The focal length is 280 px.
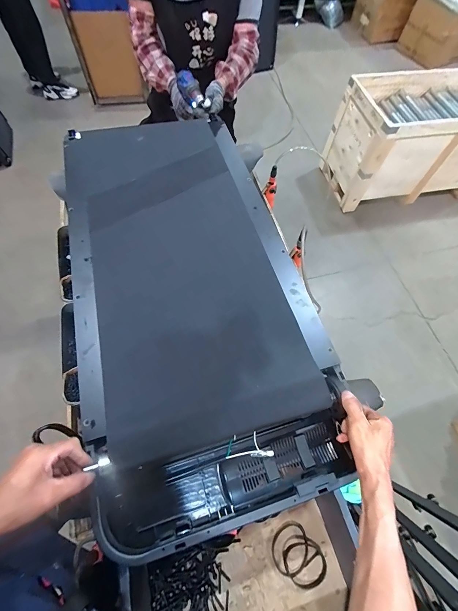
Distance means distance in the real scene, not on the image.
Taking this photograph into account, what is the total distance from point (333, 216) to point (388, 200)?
15.58 inches

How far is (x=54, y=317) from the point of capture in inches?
61.92

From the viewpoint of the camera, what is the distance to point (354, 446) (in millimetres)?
431

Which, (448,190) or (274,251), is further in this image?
(448,190)

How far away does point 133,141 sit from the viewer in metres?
0.807

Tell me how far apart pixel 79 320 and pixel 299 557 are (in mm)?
745

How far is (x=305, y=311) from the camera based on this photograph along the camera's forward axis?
60.5 cm

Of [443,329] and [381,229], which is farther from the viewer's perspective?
[381,229]

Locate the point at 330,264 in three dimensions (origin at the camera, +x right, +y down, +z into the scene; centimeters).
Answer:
(63.9, -25.8, 178.4)

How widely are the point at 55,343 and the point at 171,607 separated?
130.4cm

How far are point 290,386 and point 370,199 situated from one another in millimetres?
1828

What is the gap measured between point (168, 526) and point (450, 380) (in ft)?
5.185

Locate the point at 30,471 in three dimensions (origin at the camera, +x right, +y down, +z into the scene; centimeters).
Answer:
(-25.1, 21.0, 35.8)

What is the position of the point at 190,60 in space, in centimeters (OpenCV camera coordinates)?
(-13.9, -89.1, 102.9)

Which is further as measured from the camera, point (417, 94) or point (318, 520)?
point (417, 94)

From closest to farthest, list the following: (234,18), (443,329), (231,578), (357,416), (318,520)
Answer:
(357,416)
(231,578)
(318,520)
(234,18)
(443,329)

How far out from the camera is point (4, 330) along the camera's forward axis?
1.517m

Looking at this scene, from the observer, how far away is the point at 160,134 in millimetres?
820

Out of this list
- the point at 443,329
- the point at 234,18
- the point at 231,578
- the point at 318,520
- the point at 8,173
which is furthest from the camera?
the point at 8,173

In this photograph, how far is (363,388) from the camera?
59.7 centimetres

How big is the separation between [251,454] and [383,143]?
177.6cm

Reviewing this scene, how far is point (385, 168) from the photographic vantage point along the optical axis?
5.578 ft

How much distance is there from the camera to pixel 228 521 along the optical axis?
1.461ft
